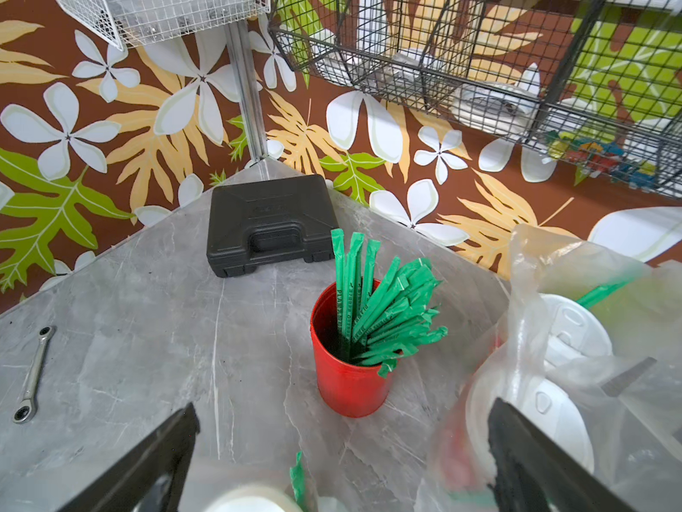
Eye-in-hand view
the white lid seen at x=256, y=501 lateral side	left
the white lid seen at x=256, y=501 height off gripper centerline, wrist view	5 inches down
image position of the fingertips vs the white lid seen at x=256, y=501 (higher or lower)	higher
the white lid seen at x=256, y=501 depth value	7 inches
